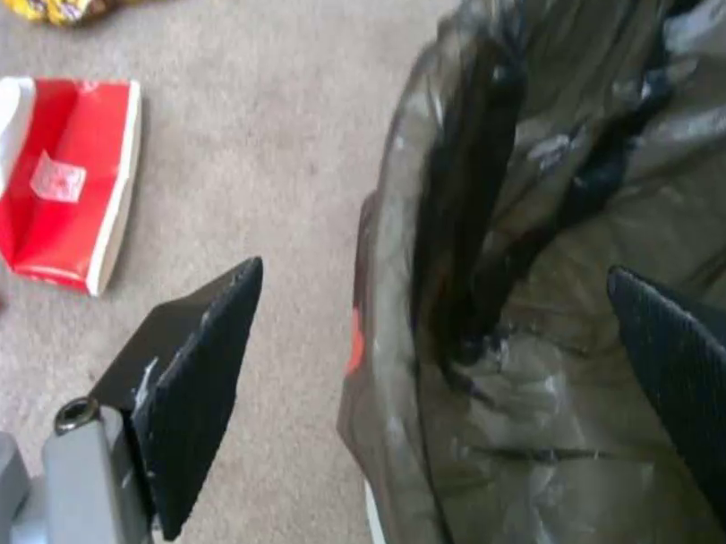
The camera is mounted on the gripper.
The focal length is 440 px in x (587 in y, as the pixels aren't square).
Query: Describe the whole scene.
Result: A container lined with a shiny dark plastic bag fills the right side, with the bag folded over its rim. On the greyish-beige floor to the left are a crumpled red-and-white carton and, at the top, part of a yellow wrapper. Dark gripper fingers reach in from the lower left and the right edge.
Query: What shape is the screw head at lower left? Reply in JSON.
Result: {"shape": "round"}
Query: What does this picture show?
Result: A gripper's dark fingers are seen near an open container lined with a dark plastic bag, with litter lying on the floor beside it.
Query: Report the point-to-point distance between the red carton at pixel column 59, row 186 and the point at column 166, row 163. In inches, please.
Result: 3.2
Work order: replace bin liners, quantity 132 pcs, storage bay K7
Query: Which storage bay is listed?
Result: Bay K7
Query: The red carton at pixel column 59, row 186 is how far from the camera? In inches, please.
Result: 14.0
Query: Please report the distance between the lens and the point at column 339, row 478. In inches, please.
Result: 12.9
